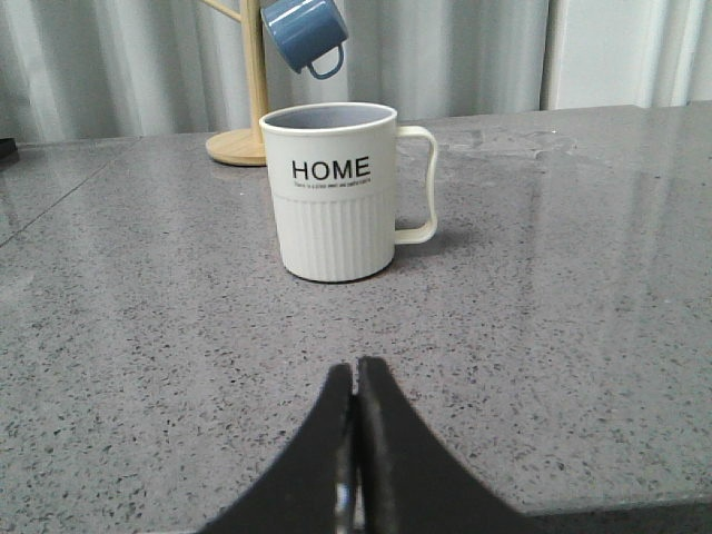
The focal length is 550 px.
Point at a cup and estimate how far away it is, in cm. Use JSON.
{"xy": [332, 193], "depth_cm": 31.4}
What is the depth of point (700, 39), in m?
0.739
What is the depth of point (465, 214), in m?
0.439
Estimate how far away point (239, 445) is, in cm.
22.2
